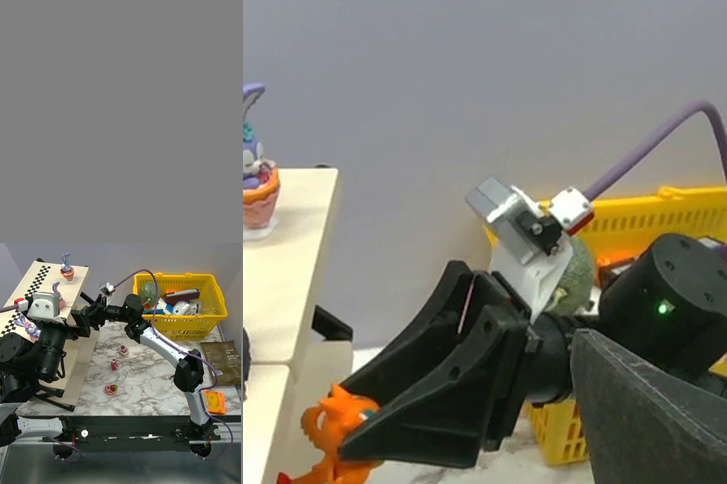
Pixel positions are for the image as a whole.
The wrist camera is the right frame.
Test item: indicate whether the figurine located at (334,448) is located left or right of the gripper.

left

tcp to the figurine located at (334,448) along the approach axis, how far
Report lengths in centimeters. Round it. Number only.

5

